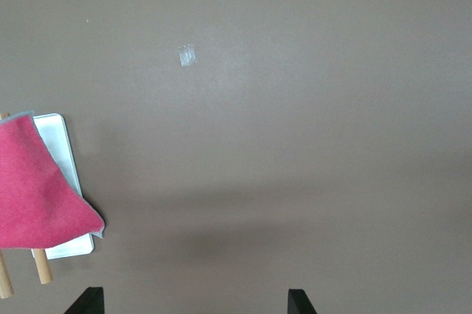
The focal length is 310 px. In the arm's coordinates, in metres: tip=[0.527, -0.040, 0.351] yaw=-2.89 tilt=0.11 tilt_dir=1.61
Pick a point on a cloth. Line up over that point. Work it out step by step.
Cloth: pixel (20, 201)
Going straight down, the gripper lands at: (216, 171)
Offset right in the image ≈ -0.262 m
Offset up in the image ≈ -0.017 m
Image right, in the arm's axes = (cos(yaw), sin(yaw)) = (cos(-2.89), sin(-2.89)) = (-0.969, -0.249)
Image up, in the arm's axes = (-sin(yaw), cos(yaw)) = (0.249, -0.969)
Move = offset right × image right + offset up × image up = -0.262 × (-0.969, -0.249) + (-0.017) × (0.249, -0.969) = (0.250, 0.082) m
Goal = tip + move = (0.527, -0.040) + (0.250, 0.082) = (0.777, 0.042) m
Length of the move = √(0.250² + 0.082²) = 0.263 m
Lined up before moving (within 0.02 m)? 0.263 ≥ 0.02, so no
